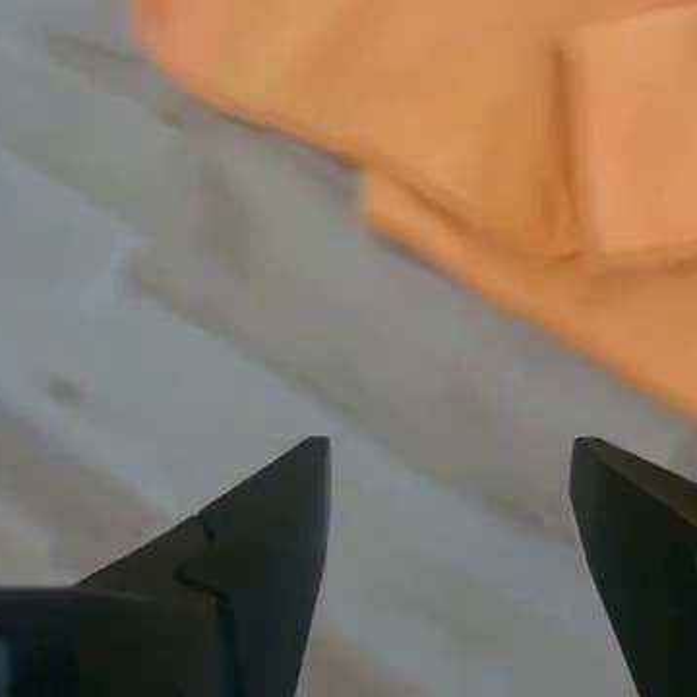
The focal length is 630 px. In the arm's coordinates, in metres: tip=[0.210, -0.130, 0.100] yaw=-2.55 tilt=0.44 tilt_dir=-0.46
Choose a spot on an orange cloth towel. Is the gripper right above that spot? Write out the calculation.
Orange cloth towel: at (585, 136)
Where the gripper would land: (496, 413)
Gap right in the picture ≈ 0.028 m
Gap up in the picture ≈ 0.088 m
Picture right, in the arm's axes = (cos(yaw), sin(yaw)) = (cos(-2.55), sin(-2.55)) = (-0.830, -0.558)
Picture up, in the arm's axes = (-sin(yaw), cos(yaw)) = (0.558, -0.830)
Move = gap right × picture right + gap up × picture up = 0.028 × (-0.830, -0.558) + 0.088 × (0.558, -0.830) = (0.026, -0.089) m
New position = tip + move = (0.210, -0.130) + (0.026, -0.089) = (0.236, -0.219) m
Distance to move = √(0.026² + (-0.089)²) = 0.093 m
Lined up (within 0.02 m)? 0.093 ≥ 0.02, so no
